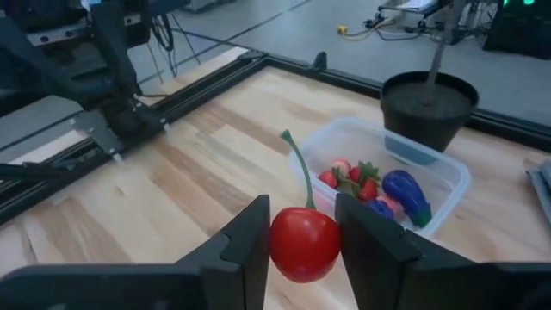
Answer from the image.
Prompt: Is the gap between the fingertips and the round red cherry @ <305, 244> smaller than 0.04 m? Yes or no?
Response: Yes

